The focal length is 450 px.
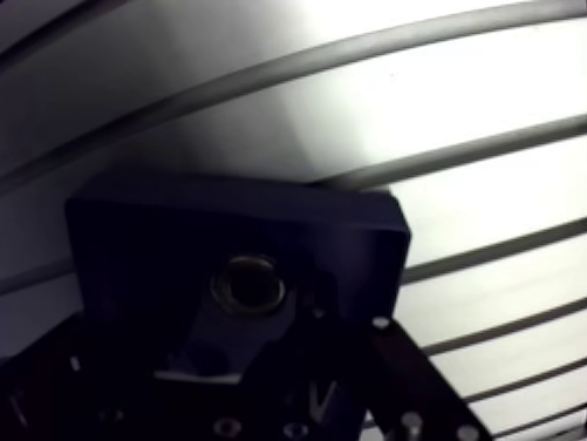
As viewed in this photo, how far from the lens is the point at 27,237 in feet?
0.637

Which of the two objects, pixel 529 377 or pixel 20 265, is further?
pixel 529 377

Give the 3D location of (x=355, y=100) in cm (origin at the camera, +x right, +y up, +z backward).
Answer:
(2.2, 4.4, -16.0)

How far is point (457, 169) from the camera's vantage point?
0.559ft

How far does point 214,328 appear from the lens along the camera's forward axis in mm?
203

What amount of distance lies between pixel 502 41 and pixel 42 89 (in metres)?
0.184

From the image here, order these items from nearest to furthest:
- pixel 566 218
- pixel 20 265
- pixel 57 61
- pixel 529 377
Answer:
pixel 57 61 → pixel 566 218 → pixel 20 265 → pixel 529 377

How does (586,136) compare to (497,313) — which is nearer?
(586,136)

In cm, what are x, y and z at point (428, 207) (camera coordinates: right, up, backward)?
(5.5, 0.6, -17.9)

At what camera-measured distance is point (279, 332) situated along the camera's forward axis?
0.203 m

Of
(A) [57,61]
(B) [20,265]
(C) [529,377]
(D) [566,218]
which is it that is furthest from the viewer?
(C) [529,377]

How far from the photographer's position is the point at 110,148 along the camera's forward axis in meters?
0.173

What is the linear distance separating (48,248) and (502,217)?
0.210 meters

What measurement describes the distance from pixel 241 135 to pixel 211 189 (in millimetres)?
24

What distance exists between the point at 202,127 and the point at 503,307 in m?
0.162

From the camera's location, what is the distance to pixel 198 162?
174 mm

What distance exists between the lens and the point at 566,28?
0.140m

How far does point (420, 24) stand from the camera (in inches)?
5.96

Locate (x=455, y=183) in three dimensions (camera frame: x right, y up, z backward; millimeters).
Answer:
(65, 15, -173)

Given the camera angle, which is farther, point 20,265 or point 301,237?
point 20,265

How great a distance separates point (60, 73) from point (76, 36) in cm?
1.7

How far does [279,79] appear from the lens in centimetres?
16.4

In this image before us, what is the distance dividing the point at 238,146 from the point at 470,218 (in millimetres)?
100
